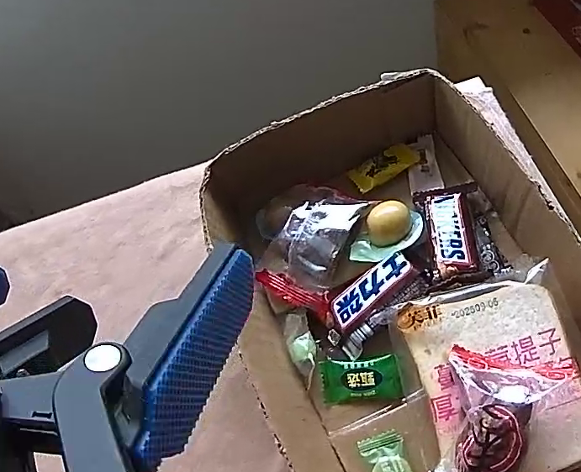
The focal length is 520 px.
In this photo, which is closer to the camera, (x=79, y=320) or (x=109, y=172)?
(x=79, y=320)

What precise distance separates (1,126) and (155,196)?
644 mm

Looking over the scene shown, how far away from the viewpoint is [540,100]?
25.01 inches

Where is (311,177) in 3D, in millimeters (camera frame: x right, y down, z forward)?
(15, -40, 356)

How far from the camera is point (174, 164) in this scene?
1037mm

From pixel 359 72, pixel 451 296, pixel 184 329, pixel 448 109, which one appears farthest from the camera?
pixel 359 72

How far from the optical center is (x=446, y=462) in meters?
0.223

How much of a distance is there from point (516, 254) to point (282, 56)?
66.7cm

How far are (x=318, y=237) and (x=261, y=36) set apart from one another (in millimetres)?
608

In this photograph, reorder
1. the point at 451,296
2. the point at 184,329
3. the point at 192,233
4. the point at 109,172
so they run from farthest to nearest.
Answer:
the point at 109,172 → the point at 192,233 → the point at 451,296 → the point at 184,329

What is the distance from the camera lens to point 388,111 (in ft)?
1.081

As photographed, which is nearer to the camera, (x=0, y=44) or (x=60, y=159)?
(x=0, y=44)

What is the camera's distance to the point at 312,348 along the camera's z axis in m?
0.298

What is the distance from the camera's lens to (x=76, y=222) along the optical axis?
1.359 ft

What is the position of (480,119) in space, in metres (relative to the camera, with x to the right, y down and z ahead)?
(0.110, -0.067, 0.281)

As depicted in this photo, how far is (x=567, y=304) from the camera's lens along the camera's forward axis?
24.3cm

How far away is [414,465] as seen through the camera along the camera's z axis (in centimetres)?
25.9

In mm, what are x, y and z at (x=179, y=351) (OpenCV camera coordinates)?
(-21, 22, 92)

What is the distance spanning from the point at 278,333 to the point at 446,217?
124 millimetres

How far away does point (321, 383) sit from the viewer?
299 millimetres

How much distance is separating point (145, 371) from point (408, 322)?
0.645ft

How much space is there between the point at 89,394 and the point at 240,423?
24.5cm

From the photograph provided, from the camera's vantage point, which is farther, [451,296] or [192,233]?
[192,233]
